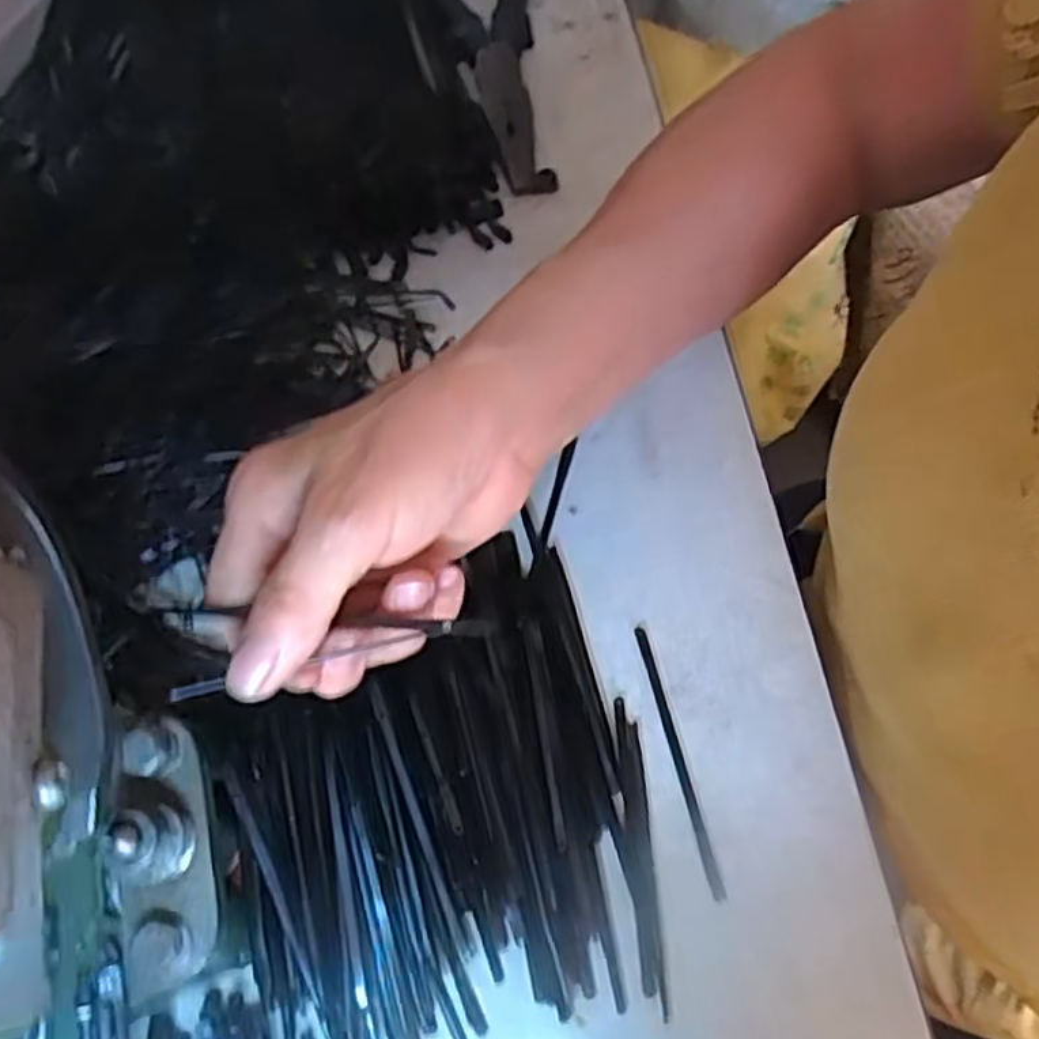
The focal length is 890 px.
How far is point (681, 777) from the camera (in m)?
0.320
